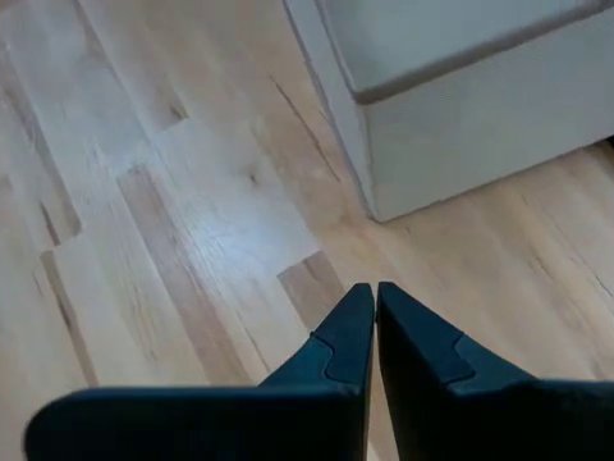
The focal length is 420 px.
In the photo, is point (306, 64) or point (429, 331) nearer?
point (429, 331)

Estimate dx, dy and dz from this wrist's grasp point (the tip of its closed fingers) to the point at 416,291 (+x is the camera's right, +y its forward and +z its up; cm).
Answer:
(7.2, 22.9, -3.1)

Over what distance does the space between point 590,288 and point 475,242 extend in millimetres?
99

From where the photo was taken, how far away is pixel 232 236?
1.208ft

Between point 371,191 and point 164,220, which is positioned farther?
point 164,220

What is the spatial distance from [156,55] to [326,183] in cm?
22.7

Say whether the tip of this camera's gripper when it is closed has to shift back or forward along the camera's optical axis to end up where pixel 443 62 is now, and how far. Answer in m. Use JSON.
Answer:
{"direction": "forward", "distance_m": 0.054}

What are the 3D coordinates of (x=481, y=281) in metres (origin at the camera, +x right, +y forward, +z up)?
(0.145, 0.333, -0.042)

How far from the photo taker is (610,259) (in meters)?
0.33

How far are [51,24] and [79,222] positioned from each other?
0.767 ft

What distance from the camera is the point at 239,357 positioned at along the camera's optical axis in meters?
0.34

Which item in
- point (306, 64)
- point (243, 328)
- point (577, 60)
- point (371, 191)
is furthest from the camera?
point (306, 64)

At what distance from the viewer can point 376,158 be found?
21.9cm

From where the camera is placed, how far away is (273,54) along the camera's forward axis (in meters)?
0.42

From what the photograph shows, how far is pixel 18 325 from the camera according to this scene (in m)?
0.36

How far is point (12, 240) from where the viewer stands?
38.9cm

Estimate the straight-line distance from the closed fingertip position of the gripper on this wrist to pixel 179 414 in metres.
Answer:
0.08

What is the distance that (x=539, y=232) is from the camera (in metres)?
0.34

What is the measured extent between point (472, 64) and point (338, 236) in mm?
211

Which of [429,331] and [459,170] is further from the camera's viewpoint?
[459,170]

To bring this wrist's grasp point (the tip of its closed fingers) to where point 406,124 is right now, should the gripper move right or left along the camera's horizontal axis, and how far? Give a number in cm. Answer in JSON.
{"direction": "right", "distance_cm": 2.9}

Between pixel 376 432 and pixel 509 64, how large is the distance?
0.27 metres

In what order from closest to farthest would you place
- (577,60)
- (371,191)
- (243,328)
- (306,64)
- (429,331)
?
(429,331) < (577,60) < (371,191) < (243,328) < (306,64)

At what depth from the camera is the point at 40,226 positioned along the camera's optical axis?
390 mm

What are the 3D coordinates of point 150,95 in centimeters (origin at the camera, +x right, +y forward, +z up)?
(-15.3, 42.0, 13.3)

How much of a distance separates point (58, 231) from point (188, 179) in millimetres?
124

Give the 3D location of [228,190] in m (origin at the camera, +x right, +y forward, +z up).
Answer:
(-0.070, 0.381, 0.036)
